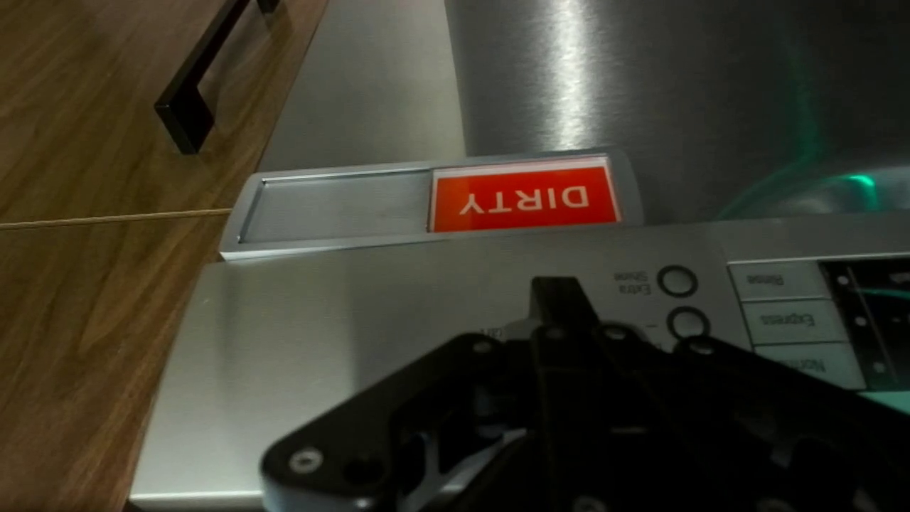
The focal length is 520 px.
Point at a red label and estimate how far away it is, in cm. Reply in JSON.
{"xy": [560, 196], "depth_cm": 22.6}
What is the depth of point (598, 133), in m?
0.260
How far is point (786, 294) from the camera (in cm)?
17.4
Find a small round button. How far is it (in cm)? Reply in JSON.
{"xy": [677, 281], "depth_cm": 18.2}
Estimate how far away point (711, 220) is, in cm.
21.5
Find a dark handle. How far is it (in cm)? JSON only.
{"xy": [181, 109], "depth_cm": 30.8}
